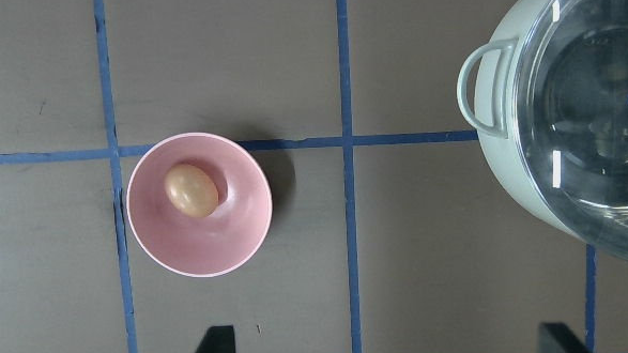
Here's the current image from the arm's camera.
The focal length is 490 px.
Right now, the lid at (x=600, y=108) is 37 cm from the gripper tips.
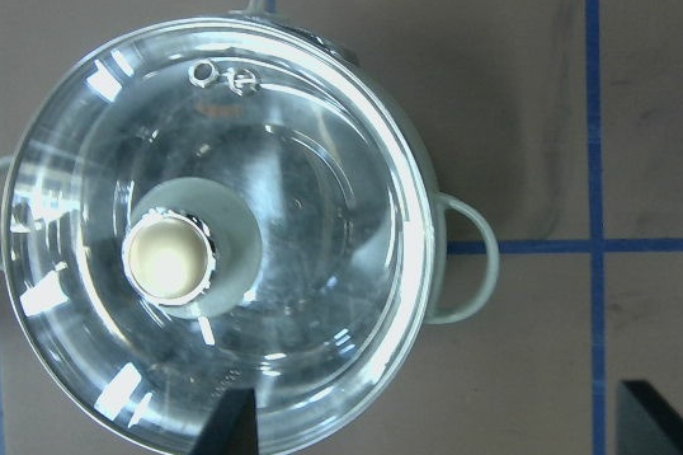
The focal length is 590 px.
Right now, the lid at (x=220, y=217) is 16 cm from the gripper tips.
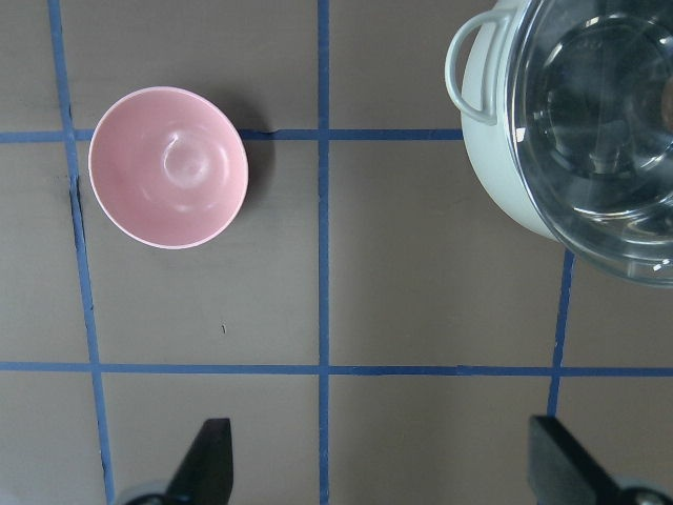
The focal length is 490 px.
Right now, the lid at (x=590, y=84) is 36 cm from the gripper tips.
